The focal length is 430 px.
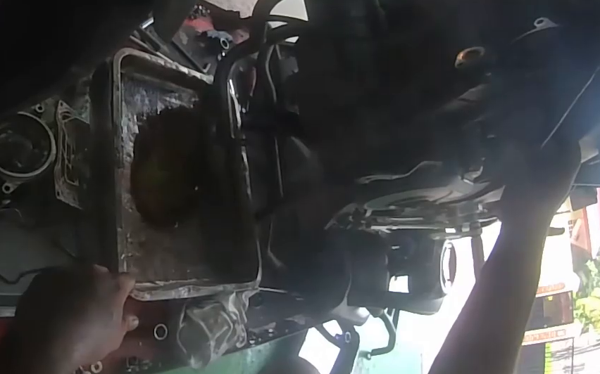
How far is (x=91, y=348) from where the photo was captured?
275 mm

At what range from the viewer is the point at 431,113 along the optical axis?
1.318 feet

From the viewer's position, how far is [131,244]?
1.929ft

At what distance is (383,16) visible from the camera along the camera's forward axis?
1.450ft

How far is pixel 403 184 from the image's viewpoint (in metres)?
0.432

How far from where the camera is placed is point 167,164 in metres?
0.699

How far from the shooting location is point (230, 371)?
3.025ft

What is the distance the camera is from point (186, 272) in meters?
0.667

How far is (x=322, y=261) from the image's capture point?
901 mm
